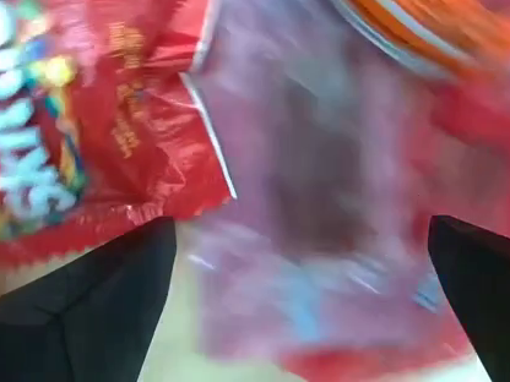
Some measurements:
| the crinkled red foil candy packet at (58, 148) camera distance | 0.10 m |
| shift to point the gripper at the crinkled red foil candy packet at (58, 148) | 0.06 m left, then 0.03 m up |
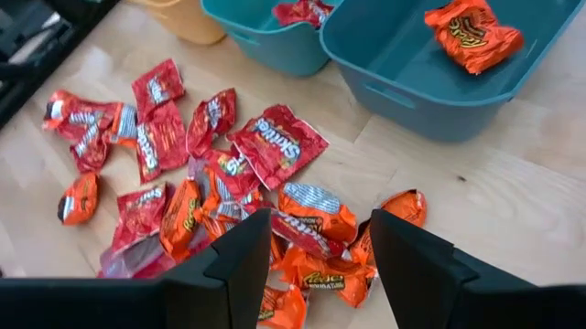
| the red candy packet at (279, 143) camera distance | 0.28 m |
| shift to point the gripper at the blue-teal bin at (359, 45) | 0.05 m right, then 0.06 m up |
